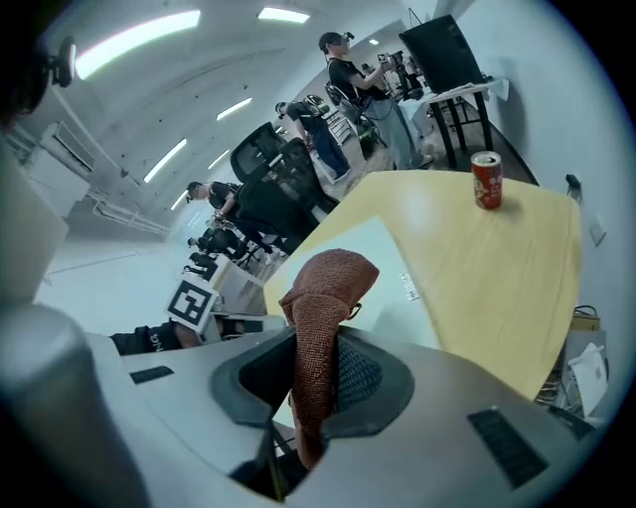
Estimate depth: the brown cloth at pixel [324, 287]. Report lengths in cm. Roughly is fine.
10 centimeters.
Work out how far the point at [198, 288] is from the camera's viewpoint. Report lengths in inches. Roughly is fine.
7 inches.
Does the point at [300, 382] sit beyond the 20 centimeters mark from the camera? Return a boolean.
False
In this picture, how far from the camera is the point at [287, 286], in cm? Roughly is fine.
43 centimeters.
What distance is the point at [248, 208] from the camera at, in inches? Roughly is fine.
28 inches.
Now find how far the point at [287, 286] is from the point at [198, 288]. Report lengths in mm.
269 millimeters.
